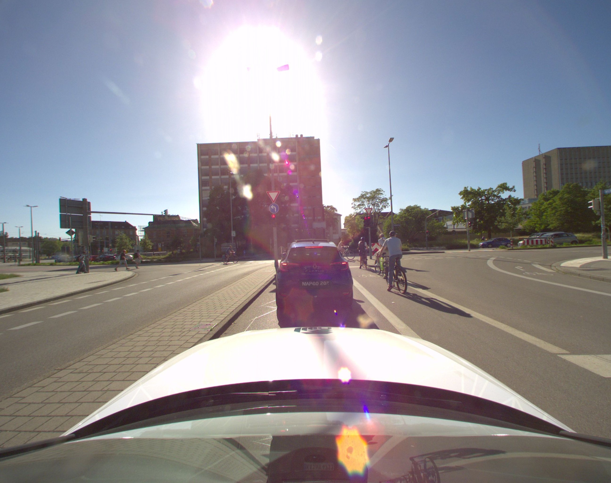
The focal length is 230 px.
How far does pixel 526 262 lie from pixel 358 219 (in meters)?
66.7

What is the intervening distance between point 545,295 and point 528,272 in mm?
4790

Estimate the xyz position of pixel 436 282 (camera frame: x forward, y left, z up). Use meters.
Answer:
(8.14, -4.51, -1.48)

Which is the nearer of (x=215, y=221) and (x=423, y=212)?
(x=423, y=212)

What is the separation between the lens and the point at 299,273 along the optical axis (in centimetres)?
499

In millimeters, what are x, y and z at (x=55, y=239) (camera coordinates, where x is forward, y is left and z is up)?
(56150, 62496, 164)

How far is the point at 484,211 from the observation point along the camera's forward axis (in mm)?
43408

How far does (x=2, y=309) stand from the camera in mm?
6341

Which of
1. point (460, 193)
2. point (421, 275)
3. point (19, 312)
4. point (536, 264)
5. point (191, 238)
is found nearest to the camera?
point (19, 312)

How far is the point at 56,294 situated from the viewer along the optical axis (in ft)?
27.5

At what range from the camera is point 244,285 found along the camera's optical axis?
7.68m

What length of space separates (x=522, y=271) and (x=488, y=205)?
1627 inches

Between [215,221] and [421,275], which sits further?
[215,221]

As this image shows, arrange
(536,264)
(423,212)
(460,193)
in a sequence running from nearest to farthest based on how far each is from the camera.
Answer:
(536,264), (423,212), (460,193)

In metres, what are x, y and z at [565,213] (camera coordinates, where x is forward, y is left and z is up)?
(45.51, -50.82, 5.34)

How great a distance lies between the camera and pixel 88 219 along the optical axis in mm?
19712

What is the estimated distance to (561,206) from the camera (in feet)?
157

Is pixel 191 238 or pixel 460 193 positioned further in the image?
pixel 191 238

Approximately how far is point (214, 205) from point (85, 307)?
4903 centimetres

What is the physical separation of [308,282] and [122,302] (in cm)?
581

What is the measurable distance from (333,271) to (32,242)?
8774 cm

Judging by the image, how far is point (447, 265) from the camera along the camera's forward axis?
1255 centimetres

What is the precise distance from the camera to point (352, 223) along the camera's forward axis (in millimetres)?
75955
